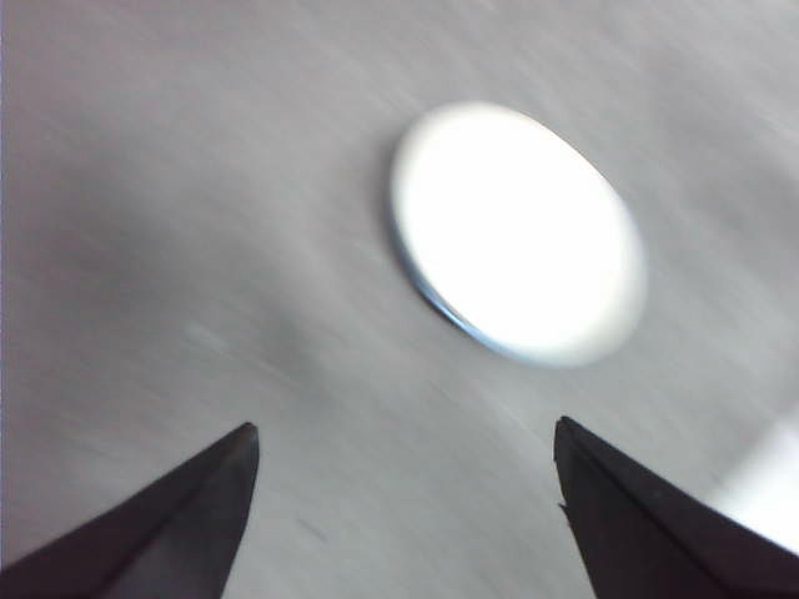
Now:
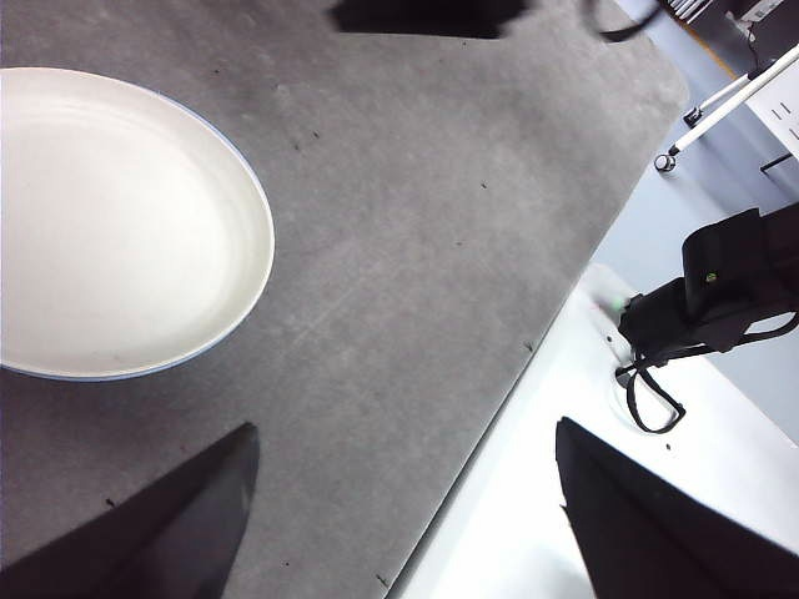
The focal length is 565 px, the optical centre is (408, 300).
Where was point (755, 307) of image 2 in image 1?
out of view
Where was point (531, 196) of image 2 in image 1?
[770, 331]
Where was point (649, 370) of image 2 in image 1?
out of view
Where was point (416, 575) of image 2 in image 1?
out of view
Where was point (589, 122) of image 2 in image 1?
out of view
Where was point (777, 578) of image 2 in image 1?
on the gripper
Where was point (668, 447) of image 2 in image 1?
out of view
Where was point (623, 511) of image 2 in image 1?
on the gripper
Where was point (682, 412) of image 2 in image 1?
out of view
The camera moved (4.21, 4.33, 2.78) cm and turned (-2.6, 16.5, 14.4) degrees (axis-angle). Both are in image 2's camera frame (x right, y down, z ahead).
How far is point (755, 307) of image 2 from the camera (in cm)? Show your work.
Match in image 1: out of view, so can't triangulate
Depth by eye: about 41.7 cm
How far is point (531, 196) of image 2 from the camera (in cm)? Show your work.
Match in image 1: (770, 331)
Lens distortion: small
Without the rotation = (770, 331) rotated by (2.6, -16.5, -14.4) degrees = (567, 242)
Parallax in y = 242 - 196 = 46 px
Pixels from centre = 242 - 300 = -58 px
Depth = (focal length * move down - pixels from centre * move ahead) / parallax = (565 * 4.33 - (-58) * 2.78) / 46 = (2446.45 - (-161.24)) / 46 = 2607.69 / 46 = 56.7 cm
